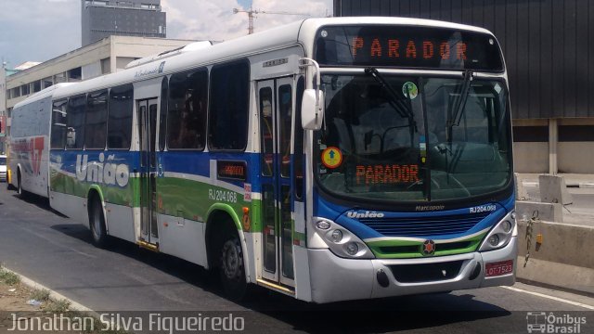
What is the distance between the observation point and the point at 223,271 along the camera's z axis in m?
9.88

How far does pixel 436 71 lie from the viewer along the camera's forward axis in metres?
8.12

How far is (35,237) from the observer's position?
1688cm

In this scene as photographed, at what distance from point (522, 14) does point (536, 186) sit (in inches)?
529

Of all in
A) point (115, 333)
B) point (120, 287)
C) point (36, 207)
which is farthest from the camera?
point (36, 207)

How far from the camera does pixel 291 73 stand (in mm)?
8172

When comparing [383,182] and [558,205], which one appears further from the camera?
[558,205]

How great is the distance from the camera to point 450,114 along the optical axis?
809 cm

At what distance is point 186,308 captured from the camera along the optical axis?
945 cm

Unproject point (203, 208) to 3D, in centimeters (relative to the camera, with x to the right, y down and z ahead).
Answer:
(-128, 57, 1022)

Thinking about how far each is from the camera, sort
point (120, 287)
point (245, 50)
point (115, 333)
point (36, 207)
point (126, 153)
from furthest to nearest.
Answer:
point (36, 207) → point (126, 153) → point (120, 287) → point (245, 50) → point (115, 333)

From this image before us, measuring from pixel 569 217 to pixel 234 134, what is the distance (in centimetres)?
1352

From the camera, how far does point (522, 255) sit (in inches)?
440

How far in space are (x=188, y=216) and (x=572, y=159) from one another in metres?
39.2

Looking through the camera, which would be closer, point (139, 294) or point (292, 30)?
point (292, 30)

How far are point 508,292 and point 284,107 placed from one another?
13.9ft

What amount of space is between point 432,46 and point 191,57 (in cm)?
410

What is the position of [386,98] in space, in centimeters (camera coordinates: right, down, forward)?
(94, -72, 782)

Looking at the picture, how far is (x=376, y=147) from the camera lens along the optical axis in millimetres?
7723

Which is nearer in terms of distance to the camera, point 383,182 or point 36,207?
point 383,182

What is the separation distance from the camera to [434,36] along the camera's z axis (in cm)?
828

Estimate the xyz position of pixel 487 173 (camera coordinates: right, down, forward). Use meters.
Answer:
(2.12, 0.07, 8.28)

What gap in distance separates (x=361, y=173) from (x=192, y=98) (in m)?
3.89
